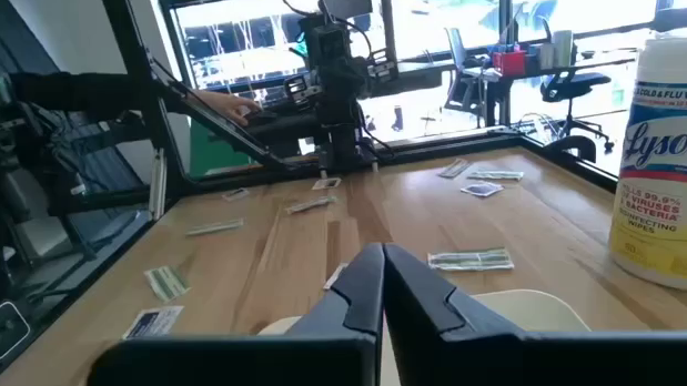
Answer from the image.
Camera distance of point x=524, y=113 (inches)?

129.3

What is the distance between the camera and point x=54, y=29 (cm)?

265.2

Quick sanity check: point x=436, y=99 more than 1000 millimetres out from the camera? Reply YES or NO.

YES

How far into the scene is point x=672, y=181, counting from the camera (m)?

0.284

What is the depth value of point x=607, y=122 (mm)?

3237

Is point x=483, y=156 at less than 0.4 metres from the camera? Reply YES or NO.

NO

